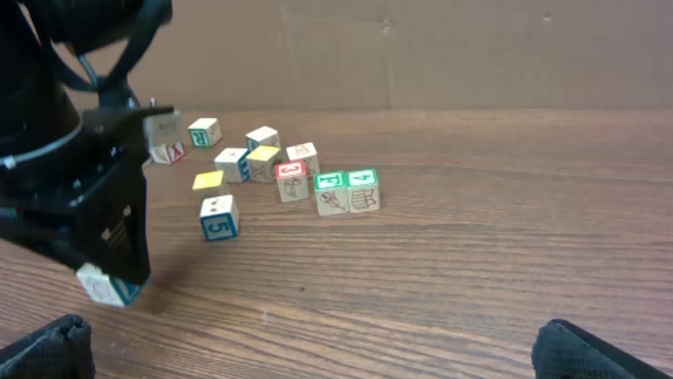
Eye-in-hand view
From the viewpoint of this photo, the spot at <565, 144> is 49cm away.
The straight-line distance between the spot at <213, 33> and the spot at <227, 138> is 17cm.
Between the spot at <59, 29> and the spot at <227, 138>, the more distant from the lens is the spot at <227, 138>.
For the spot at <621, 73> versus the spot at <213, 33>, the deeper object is the spot at <213, 33>.
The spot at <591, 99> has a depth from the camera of 55cm.
